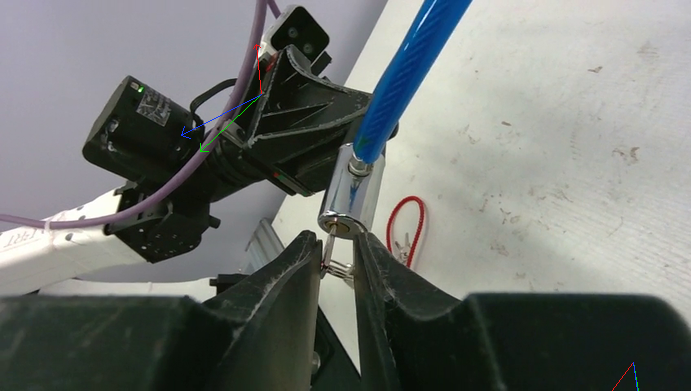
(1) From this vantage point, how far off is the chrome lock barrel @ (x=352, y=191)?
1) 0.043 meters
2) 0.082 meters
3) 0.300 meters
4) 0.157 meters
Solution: 4
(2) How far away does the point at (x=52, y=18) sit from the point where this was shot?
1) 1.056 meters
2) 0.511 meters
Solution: 2
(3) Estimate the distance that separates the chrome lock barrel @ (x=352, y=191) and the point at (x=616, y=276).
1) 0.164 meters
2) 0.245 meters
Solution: 2
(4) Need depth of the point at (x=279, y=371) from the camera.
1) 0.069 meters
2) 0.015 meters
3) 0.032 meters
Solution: 1
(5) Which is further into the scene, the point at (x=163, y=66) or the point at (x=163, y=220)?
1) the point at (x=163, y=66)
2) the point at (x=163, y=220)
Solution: 1
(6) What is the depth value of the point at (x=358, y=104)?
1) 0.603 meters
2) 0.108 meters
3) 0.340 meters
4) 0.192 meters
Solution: 4
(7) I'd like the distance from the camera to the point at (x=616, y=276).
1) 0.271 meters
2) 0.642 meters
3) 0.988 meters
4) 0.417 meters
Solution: 1
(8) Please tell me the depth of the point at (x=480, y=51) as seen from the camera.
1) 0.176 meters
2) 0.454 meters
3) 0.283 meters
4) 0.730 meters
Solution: 2
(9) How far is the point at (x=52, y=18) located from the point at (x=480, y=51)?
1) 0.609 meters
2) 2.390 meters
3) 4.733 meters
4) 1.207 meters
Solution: 1
